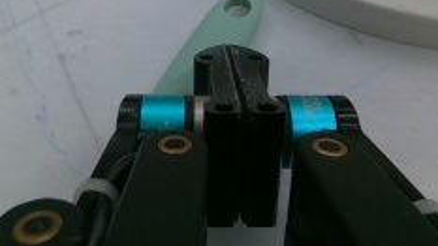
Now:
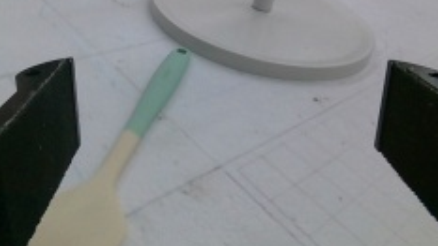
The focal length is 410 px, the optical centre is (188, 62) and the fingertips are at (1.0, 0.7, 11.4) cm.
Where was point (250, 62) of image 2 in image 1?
[389, 20]
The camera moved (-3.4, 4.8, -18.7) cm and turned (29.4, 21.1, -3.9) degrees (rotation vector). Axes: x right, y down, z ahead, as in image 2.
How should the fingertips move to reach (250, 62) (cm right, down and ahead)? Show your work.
Same point in image 1: (389, 20)
Lens distortion: small
With the camera's turn undone = (389, 20) rotated by (-29.4, -21.1, 3.9) degrees = (226, 245)
Shift in y = 245 - 62 = 183 px
Pixels from centre = 245 - 62 = 183 px
Depth = (focal length * move down - pixels from centre * move ahead) / shift = (410 * 4.8 - 183 * (-18.7)) / 183 = (1968 - (-3422.1)) / 183 = 5390.1 / 183 = 29.5 cm
Right of the camera = (x - centre x) * depth / focal length = (250 - 188) * 29.5 / 410 = 4.5 cm
Down from the camera = (y - centre y) * depth / focal length = (62 - 62) * 29.5 / 410 = 0.0 cm
Offset = (right, down, depth) - fingertips = (4.5, 0.0, 29.5) - (1.0, 0.7, 11.4) = (3.5, -0.7, 18.1) cm
If I closed now, would that point be between the fingertips? no
